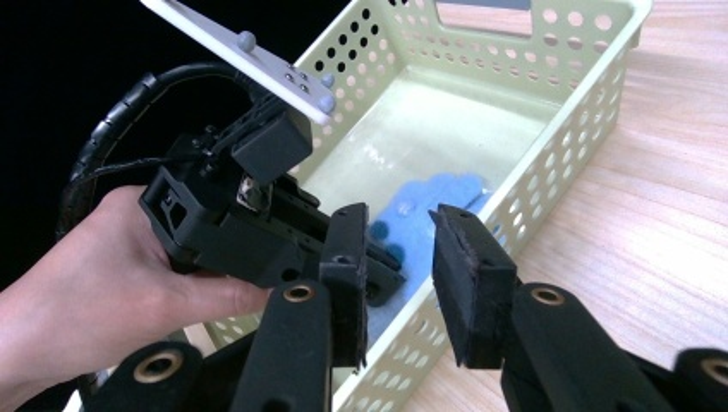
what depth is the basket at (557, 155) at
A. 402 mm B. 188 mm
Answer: B
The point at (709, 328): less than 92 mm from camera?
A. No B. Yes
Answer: A
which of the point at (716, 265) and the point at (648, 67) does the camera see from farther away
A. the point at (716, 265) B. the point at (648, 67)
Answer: B
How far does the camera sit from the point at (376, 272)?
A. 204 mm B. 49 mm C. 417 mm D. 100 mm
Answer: A
